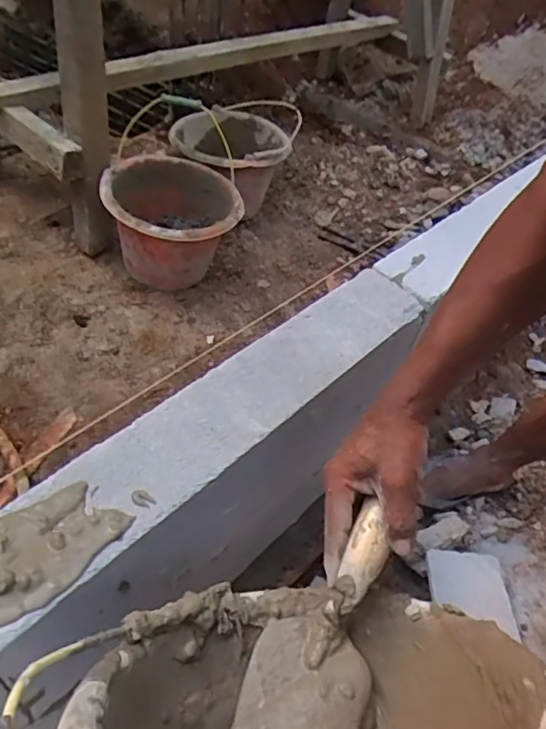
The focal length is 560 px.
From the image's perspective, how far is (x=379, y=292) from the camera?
740 millimetres

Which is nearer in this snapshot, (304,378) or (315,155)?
(304,378)

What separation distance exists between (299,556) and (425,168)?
4.978 ft

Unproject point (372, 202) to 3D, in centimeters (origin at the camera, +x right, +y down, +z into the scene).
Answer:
(31.1, -50.4, 173.6)

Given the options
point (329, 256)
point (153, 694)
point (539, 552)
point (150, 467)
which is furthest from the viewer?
point (329, 256)

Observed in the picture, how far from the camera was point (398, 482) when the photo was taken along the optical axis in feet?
1.40

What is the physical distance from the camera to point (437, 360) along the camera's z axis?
0.44 metres

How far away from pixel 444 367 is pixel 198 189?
994mm

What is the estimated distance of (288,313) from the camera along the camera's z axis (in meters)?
1.32

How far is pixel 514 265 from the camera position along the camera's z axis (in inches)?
16.19

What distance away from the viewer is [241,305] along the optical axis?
4.217 feet

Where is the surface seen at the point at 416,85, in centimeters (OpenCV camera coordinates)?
(54.4, -105.9, 211.1)

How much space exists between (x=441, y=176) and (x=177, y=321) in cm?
120.0

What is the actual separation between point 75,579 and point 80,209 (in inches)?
42.80

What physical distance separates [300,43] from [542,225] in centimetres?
176.3

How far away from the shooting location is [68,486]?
49.0 cm

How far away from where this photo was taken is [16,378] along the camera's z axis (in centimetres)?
109.7

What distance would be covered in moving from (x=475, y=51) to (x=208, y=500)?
238.8 cm

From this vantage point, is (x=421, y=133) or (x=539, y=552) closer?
(x=539, y=552)

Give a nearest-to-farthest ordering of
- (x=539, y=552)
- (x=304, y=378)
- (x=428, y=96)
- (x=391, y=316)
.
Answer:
(x=304, y=378)
(x=391, y=316)
(x=539, y=552)
(x=428, y=96)

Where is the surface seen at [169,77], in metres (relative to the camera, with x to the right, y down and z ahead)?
(-0.311, -0.864, 1.677)

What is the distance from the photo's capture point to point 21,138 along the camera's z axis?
1.32 meters

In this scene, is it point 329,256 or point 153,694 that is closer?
point 153,694
